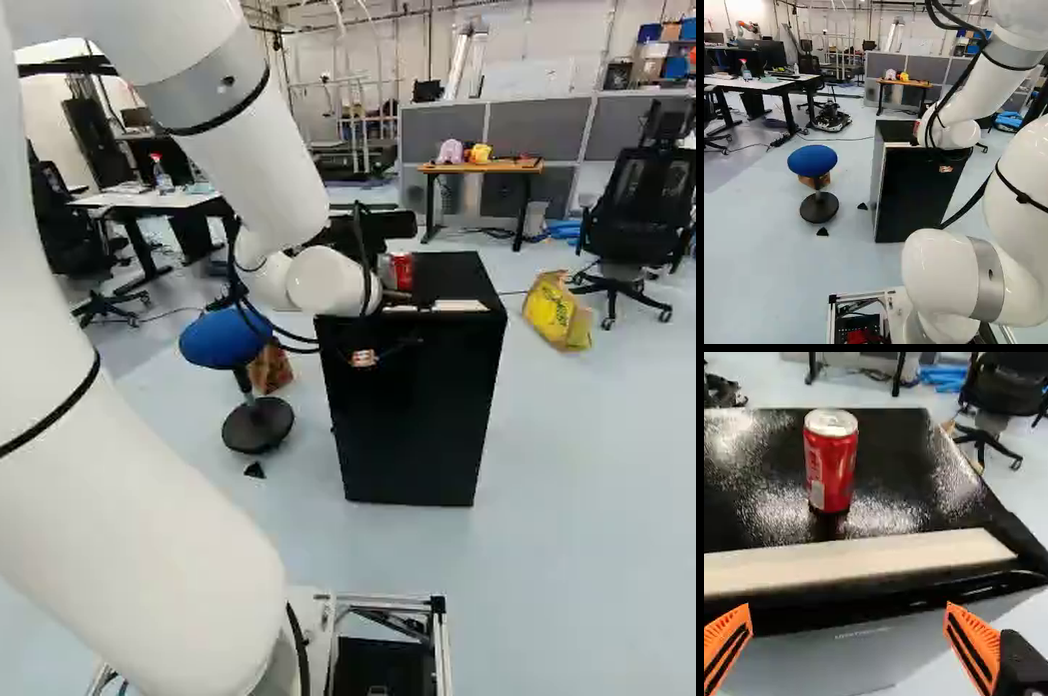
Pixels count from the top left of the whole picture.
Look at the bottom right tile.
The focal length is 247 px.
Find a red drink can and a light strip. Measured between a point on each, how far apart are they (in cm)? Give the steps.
Red drink can: pixel (830, 465), depth ~ 27.5 cm
Light strip: pixel (816, 567), depth ~ 27.5 cm
Gap in the image plane ~ 11.6 cm
Depth gap = 27.5 - 27.5 = 0.0 cm
Straight-line distance = sqrt(gap in the image plane**2 + depth gap**2) = sqrt(11.6**2 + 0.0**2) = 11.6 cm
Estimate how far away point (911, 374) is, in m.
2.385
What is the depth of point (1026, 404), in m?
1.433
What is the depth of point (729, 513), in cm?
31.7
